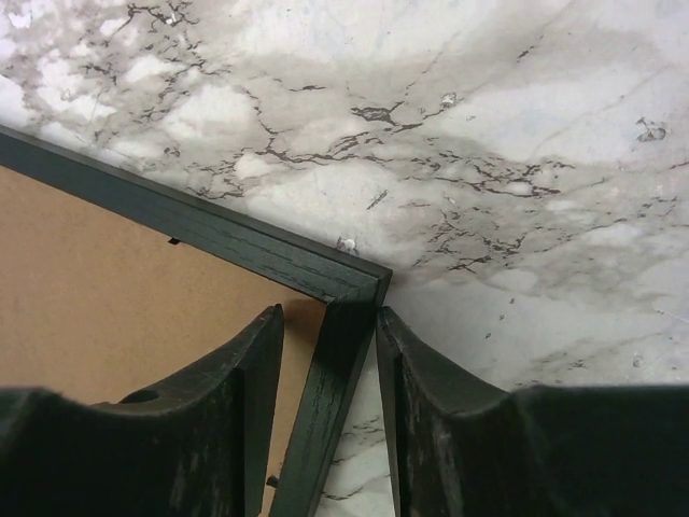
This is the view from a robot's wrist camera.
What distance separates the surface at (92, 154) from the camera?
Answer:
19cm
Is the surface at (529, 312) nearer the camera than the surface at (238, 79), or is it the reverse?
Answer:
the surface at (529, 312)
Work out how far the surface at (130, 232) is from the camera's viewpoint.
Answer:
18cm
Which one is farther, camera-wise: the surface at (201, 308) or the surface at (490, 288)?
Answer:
the surface at (201, 308)
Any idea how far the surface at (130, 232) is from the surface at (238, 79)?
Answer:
8cm
